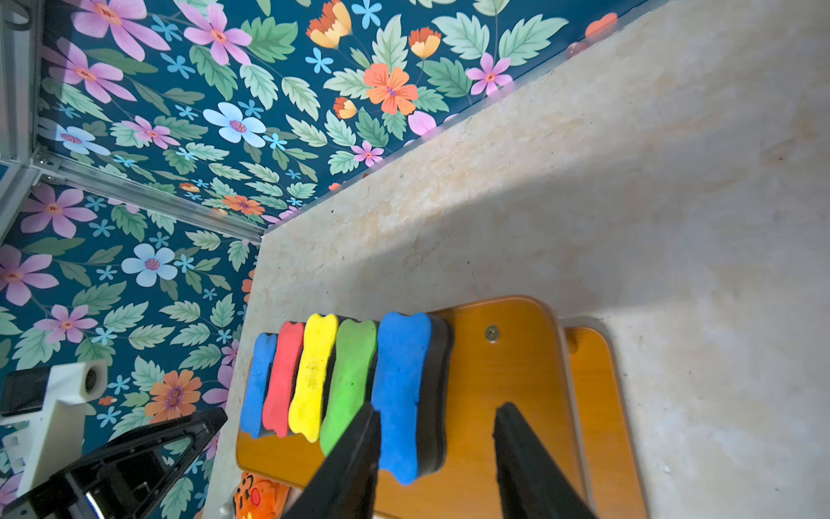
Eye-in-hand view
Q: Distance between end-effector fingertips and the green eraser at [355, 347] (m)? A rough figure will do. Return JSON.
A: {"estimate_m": 0.09}
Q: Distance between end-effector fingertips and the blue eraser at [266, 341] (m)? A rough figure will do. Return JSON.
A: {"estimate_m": 0.20}
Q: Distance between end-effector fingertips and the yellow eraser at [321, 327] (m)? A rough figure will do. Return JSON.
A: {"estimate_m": 0.13}
